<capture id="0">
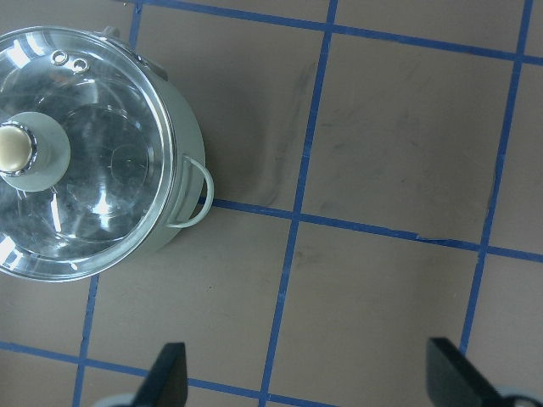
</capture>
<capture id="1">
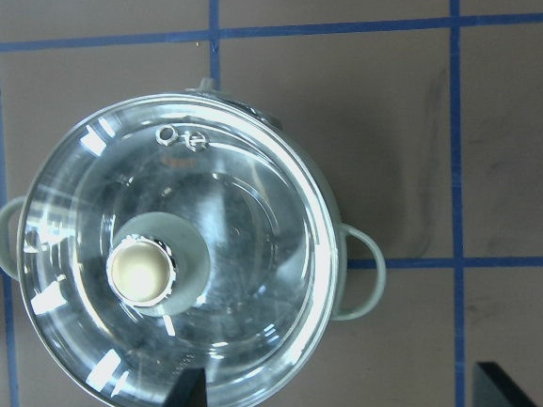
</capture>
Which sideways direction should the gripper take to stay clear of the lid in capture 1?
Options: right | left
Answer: right
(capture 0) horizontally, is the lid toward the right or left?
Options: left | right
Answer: left
